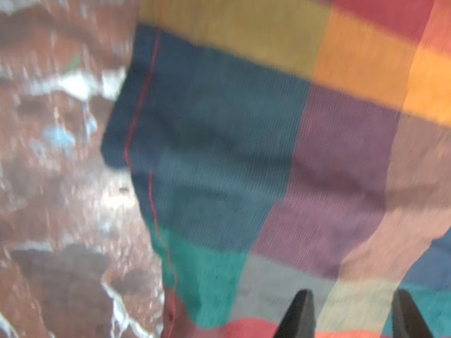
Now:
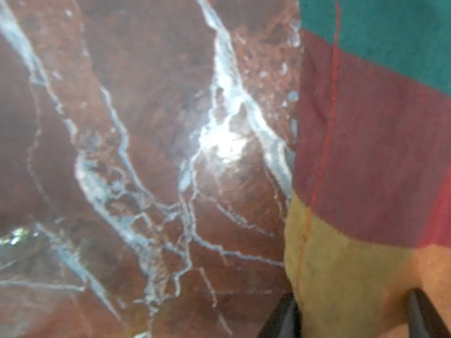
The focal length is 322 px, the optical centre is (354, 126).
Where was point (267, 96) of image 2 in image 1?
[141, 318]
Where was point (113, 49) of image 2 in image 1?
[57, 316]
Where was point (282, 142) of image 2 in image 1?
[151, 336]
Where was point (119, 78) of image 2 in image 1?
[60, 327]
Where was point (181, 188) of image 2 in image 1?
out of view
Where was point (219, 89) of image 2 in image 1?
[115, 321]
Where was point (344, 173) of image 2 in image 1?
out of view
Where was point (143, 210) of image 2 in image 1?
out of view
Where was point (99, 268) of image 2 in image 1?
out of view
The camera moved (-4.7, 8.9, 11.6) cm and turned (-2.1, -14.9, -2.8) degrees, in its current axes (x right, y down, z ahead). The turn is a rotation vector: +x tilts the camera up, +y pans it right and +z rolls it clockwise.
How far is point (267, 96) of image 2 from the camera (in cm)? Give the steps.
In image 1: (141, 318)
Lens distortion: small, but non-square pixels can throw off triangulation
Depth by eye: about 7.9 cm
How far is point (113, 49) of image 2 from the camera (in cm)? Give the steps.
In image 1: (57, 316)
Lens distortion: small, but non-square pixels can throw off triangulation
Depth by eye: about 7.4 cm
